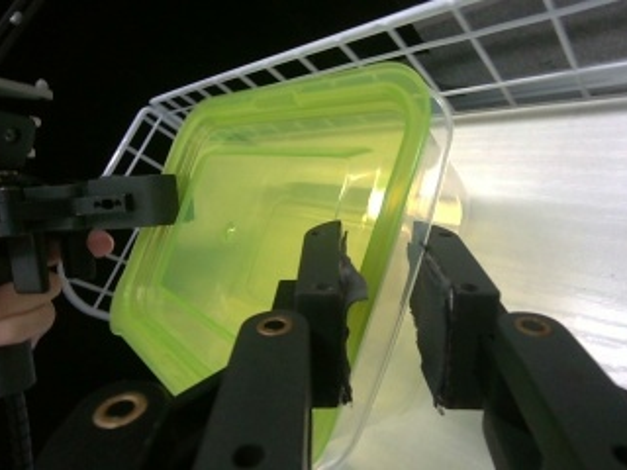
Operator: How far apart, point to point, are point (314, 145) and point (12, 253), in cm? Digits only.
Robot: 14.3
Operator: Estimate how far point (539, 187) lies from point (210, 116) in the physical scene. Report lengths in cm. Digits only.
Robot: 14.6
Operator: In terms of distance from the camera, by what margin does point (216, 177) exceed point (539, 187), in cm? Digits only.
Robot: 6.8
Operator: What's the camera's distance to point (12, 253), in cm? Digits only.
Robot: 19.6
